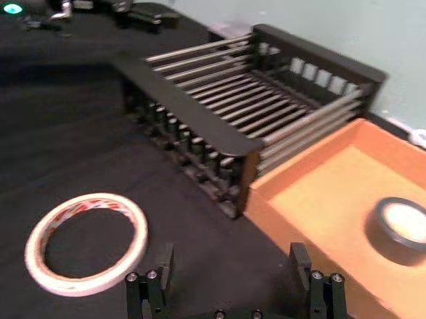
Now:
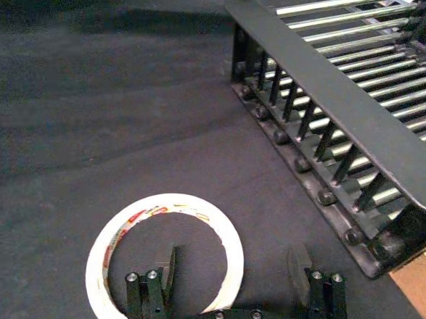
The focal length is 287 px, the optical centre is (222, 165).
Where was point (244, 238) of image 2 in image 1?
[148, 214]
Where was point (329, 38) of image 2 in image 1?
[193, 73]
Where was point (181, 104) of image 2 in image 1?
[87, 134]
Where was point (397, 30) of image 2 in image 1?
[243, 63]
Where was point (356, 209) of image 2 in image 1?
[216, 177]
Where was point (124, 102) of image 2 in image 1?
[36, 139]
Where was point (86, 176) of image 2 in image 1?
[12, 198]
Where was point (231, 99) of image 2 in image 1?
[127, 125]
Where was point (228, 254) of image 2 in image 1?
[136, 224]
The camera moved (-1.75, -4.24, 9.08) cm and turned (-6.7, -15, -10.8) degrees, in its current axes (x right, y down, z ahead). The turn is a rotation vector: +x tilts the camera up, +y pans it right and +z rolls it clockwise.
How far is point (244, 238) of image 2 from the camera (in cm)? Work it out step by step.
Match in image 1: (148, 214)
Lens distortion: small
With the camera's turn undone = (148, 214) rotated by (6.7, 15, 10.8) degrees = (220, 172)
Shift in y = 172 - 238 = -66 px
Pixels from centre = 172 - 165 = 7 px
Depth = (focal length * move down - pixels from centre * move ahead) / shift = (287 * (-4.24) - 7 * 9.08) / (-66) = (-1216.88 - 63.56) / (-66) = -1280.44 / (-66) = 19.4 cm
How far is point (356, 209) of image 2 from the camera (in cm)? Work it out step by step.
Match in image 1: (216, 177)
Lens distortion: small
With the camera's turn undone = (216, 177) rotated by (6.7, 15, 10.8) degrees = (293, 149)
Shift in x = 293 - 356 = -63 px
Pixels from centre = 293 - 222 = 71 px
Depth = (focal length * move right - pixels from centre * move ahead) / shift = (287 * (-1.75) - 71 * 9.08) / (-63) = (-502.25 - 644.68) / (-63) = -1146.93 / (-63) = 18.2 cm
